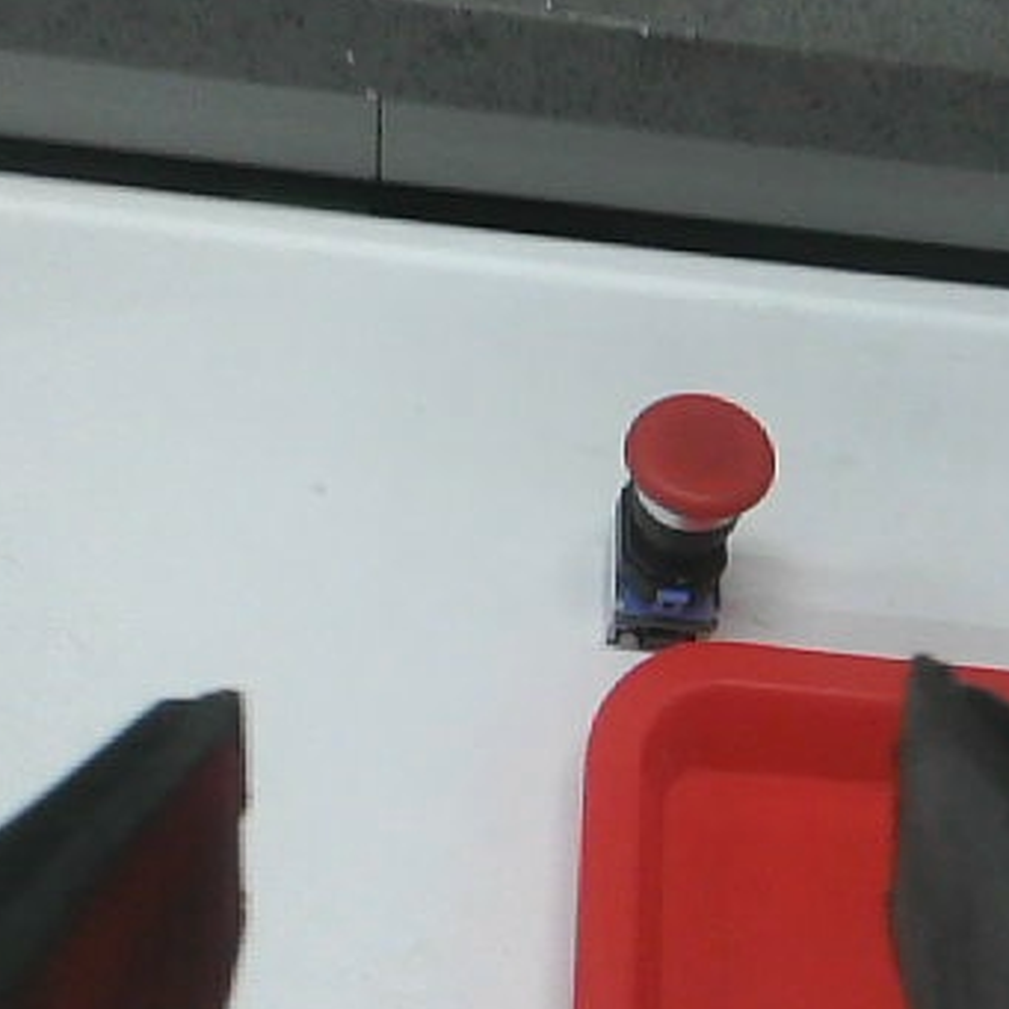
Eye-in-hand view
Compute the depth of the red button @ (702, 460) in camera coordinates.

36.6 cm

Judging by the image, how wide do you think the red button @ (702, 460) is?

3.7 cm

